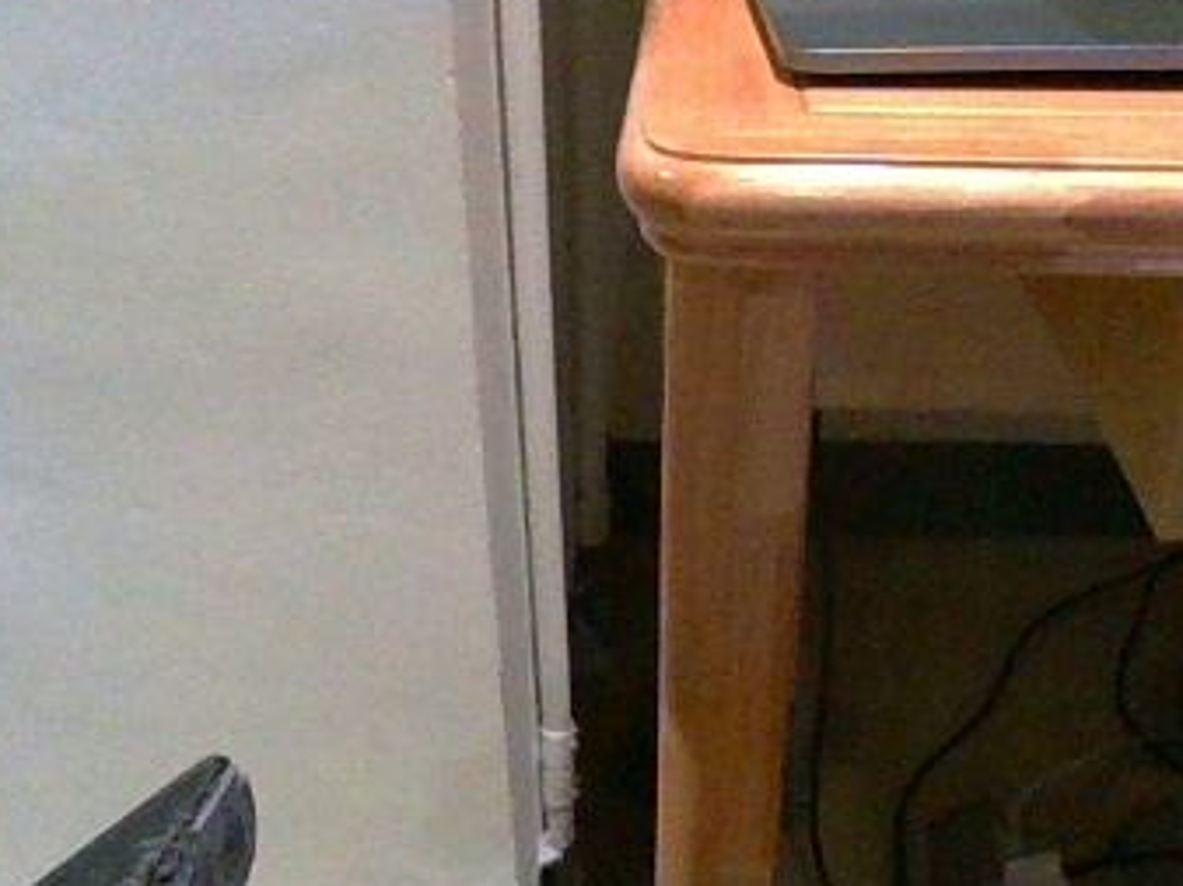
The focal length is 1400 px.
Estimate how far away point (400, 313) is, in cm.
65.7
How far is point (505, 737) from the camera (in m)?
0.798
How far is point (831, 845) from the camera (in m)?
1.162
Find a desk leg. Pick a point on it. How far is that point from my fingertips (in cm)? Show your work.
Where the fingertips would meet: at (803, 822), depth ≈ 10.2 cm
Desk leg: at (740, 323), depth ≈ 33.6 cm
Ahead = object depth - fingertip depth = 33.6 - 10.2 = 23.4 cm
Right of the fingertips ≈ 0.5 cm
Down from the fingertips ≈ -7.0 cm
Distance = sqrt(ahead^2 + right^2 + down^2) = sqrt(23.4^2 + 0.5^2 + (-7.0)^2) = 24.4 cm
